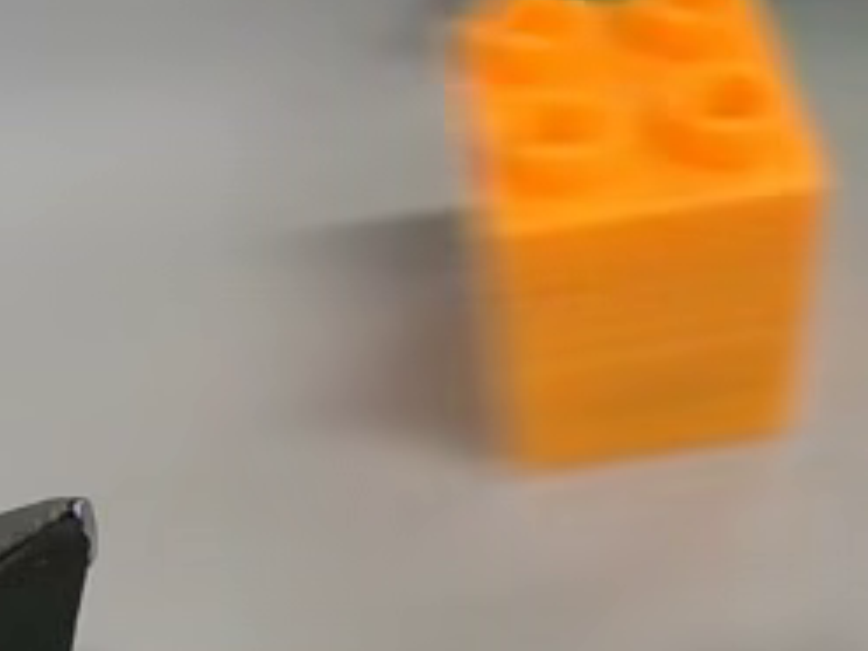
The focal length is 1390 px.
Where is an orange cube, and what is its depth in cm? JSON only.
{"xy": [649, 152], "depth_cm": 12.7}
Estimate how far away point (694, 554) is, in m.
0.137
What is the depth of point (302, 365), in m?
0.156
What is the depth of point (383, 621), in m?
0.135
